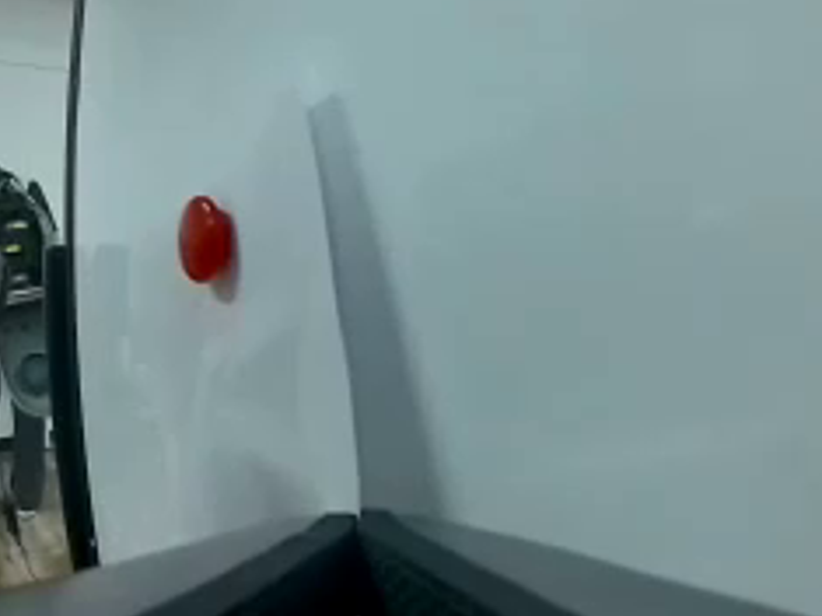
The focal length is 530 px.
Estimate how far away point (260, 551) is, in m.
0.090
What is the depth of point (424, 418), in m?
0.116
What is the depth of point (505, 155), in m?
0.100
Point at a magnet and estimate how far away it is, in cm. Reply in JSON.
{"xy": [208, 243], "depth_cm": 17.4}
